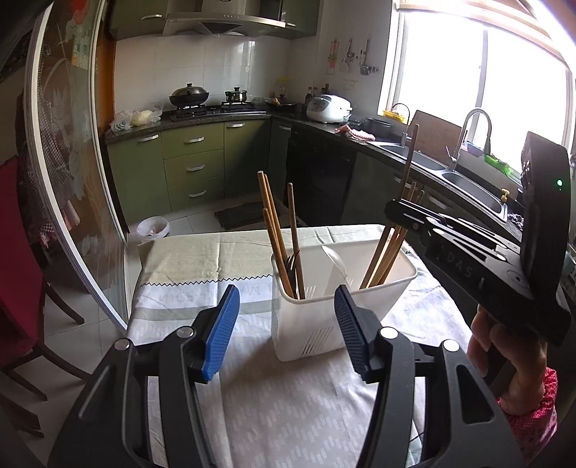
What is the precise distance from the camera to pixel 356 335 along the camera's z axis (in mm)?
79

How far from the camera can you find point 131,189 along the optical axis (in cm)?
130.2

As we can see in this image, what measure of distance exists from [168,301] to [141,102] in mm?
1904

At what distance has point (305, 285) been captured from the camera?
233 mm

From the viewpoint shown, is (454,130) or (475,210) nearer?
(475,210)

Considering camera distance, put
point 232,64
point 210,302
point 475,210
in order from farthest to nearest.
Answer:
point 232,64
point 475,210
point 210,302

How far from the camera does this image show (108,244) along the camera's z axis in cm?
93.3

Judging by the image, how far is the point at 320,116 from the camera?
1362mm

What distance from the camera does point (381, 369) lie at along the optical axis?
62 mm

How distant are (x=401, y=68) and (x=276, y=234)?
1.818 metres

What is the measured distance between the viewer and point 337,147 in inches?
45.18

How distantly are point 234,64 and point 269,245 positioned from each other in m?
2.027

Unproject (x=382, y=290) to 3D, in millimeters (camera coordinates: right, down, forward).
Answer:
(89, 50, 187)

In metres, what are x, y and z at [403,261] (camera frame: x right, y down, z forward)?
(0.130, 0.028, 0.220)

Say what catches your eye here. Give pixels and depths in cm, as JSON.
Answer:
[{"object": "white plastic utensil caddy", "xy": [316, 316], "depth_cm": 18.8}, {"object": "white spoon", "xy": [333, 257], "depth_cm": 22.6}, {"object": "dark fork", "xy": [292, 265], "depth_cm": 20.8}]

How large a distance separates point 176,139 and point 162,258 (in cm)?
127.1

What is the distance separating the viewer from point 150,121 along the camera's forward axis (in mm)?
1266

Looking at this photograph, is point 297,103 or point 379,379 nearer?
point 379,379
